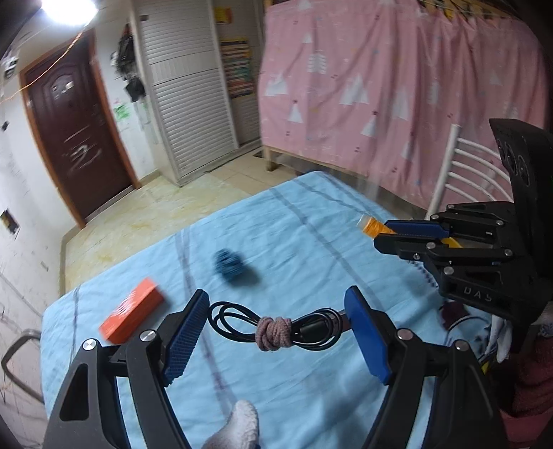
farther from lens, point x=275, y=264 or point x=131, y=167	point x=131, y=167
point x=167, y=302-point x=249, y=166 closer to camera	point x=167, y=302
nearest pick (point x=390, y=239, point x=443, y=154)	point x=390, y=239
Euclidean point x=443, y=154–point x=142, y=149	2.671 meters
